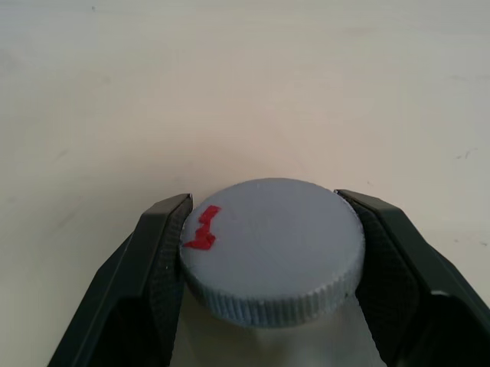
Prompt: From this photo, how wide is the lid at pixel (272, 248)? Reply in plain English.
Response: For the lid at pixel (272, 248), the width is 45 mm.

